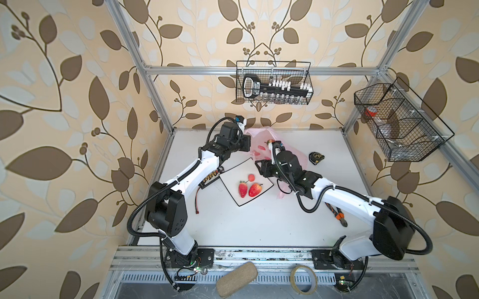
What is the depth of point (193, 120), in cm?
121.9
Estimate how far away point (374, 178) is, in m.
0.986
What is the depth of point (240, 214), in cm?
88.4
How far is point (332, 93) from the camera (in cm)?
105.6
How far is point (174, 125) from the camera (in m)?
1.258
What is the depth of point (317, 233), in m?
0.837
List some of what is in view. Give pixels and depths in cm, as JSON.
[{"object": "black tape measure", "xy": [315, 157], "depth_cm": 104.5}, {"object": "black socket set tool", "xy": [252, 86], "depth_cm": 85.6}, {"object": "black connector board with wires", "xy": [214, 176], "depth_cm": 99.7}]
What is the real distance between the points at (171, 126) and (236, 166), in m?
0.559
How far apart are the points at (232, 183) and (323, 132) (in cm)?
70.9
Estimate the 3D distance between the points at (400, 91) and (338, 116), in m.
0.399
